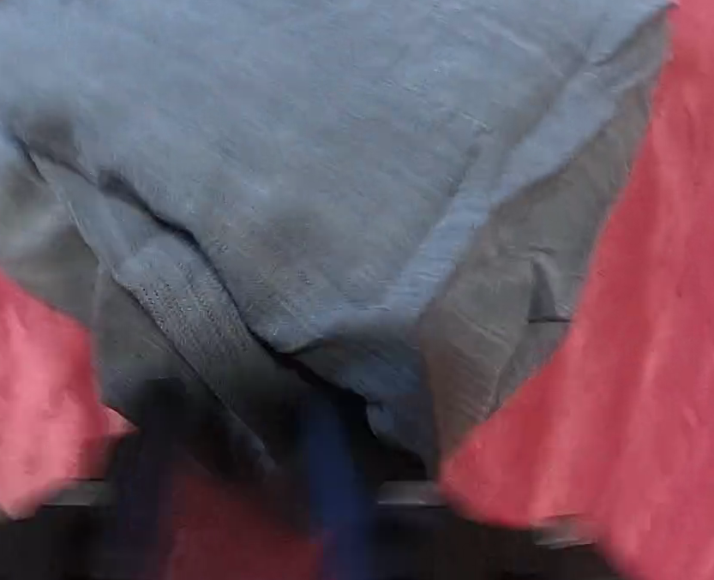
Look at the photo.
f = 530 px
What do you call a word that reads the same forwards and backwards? A palindrome
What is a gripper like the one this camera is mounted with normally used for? Grasping and moving objects
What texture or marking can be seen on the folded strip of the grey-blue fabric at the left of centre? The strip has fine lines that look like stitching or ribbing running along it.
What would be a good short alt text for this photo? A close, blurry view of crumpled grey-blue fabric lying against reddish-pink fabric.
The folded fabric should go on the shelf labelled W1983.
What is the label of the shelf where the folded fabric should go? The shelf is labelled W1983.
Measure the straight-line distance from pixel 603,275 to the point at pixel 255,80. 110 mm
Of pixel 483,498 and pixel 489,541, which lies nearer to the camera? Pixel 489,541
